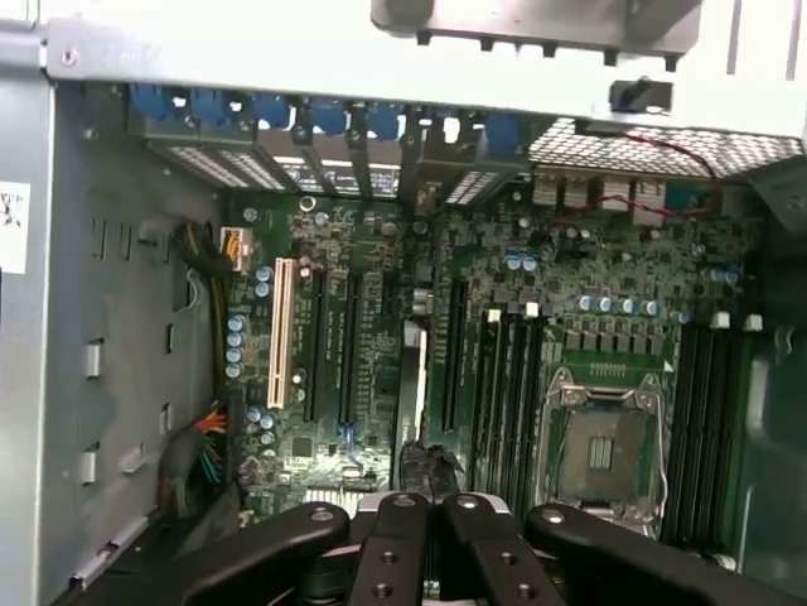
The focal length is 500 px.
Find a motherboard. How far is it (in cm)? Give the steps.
Position in the image: (550, 314)
Edges: (227, 351), (679, 357)
Size in pixels = √((679 − 227)² + (357 − 351)²) = 452 px
Physical size ≈ 27.2 cm
Depth = focal length × physical size ÷ size in pixels = 500 × 27.2 ÷ 452 = 30.1 cm
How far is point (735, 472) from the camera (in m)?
0.307
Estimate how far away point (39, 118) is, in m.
0.144
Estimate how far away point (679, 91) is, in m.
0.146
